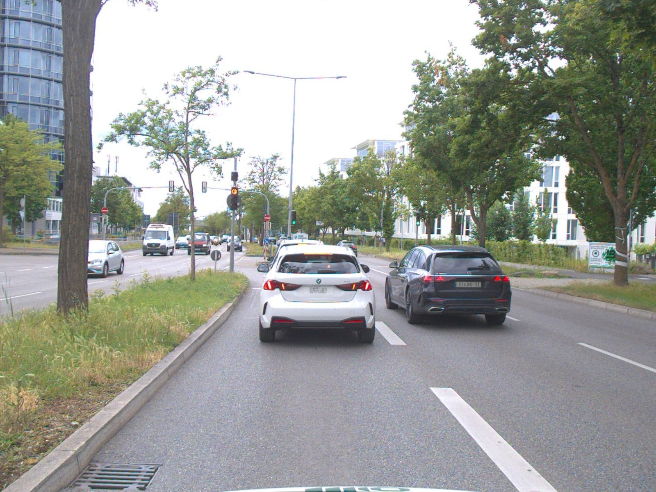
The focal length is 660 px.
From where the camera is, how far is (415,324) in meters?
12.9

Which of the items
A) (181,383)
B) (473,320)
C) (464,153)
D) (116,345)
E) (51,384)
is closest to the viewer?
(51,384)

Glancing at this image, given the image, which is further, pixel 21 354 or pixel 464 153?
pixel 464 153

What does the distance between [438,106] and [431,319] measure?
1016 inches

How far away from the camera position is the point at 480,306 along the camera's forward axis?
1128cm

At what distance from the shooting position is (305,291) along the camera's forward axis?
9737 millimetres

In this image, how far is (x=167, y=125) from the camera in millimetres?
17412

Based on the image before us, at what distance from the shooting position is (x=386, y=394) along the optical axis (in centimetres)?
687

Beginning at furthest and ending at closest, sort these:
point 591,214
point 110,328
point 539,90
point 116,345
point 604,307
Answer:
1. point 591,214
2. point 539,90
3. point 604,307
4. point 110,328
5. point 116,345

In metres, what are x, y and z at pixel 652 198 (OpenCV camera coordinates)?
(16.46, -2.29, 33.74)

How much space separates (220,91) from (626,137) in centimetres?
1249

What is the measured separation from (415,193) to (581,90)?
23196mm

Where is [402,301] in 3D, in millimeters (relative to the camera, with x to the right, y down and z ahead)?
(1621, 1150, 14438)

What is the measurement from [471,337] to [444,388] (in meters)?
4.14

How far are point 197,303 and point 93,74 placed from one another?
5323mm

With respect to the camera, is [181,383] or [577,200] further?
[577,200]

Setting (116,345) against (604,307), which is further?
(604,307)

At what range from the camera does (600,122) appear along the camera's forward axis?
21.6 meters

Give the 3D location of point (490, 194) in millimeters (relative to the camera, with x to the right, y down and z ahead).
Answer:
(8869, -2675, 36313)

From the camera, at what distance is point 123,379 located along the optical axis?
6.77 metres

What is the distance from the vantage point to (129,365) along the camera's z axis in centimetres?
717

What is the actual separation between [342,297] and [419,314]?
2.75 m

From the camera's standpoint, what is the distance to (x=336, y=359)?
875cm
